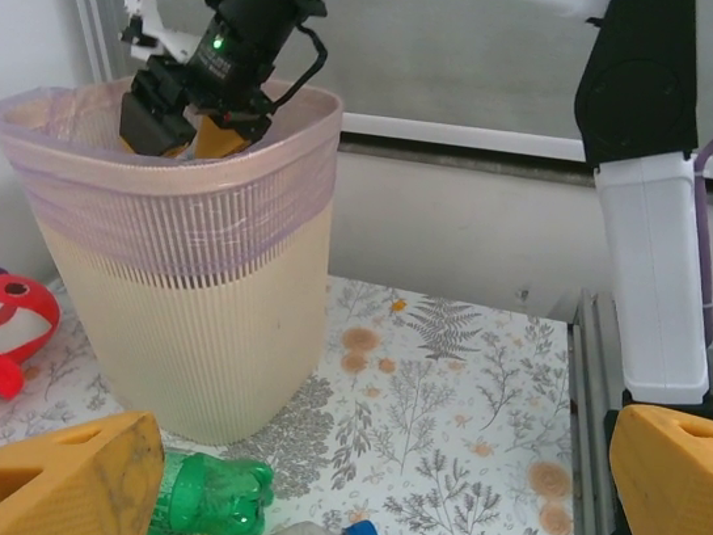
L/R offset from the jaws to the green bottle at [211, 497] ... 5.3 in to the left
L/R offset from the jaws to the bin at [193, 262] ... 5.5 in to the left
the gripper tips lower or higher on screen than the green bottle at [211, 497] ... higher
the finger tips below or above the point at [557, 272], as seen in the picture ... below
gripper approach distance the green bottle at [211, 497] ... 8.3 in
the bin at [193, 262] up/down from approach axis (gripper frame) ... 4.1 in down
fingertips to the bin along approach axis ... 10.5 in
